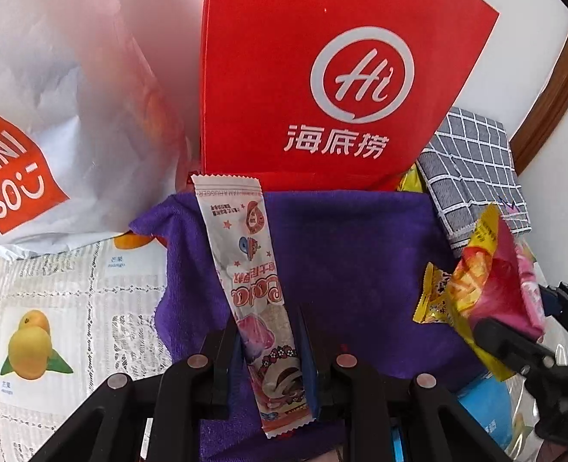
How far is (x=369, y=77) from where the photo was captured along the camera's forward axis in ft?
0.53

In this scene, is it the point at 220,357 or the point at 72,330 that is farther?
the point at 72,330

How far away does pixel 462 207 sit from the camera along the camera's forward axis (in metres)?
0.26

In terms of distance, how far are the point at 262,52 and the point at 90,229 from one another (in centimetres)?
19.3

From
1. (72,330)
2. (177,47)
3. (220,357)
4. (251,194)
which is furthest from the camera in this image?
(177,47)

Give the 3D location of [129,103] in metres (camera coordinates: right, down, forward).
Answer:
(-0.101, -0.086, 0.139)

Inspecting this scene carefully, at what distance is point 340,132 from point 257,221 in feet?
0.45

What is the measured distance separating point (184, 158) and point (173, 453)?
0.811 ft

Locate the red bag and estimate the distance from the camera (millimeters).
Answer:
(308, 73), 154 millimeters

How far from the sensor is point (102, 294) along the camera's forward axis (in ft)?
0.59

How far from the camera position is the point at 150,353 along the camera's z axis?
0.17m

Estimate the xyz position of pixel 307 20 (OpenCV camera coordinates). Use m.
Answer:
(0.016, -0.125, 0.120)

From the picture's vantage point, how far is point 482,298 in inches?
4.39

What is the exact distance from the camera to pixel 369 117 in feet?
0.64

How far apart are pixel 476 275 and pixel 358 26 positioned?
0.548 ft

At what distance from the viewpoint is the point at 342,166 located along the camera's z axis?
0.24 metres

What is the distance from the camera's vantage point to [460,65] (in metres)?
0.16

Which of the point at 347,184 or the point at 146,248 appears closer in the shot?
the point at 146,248
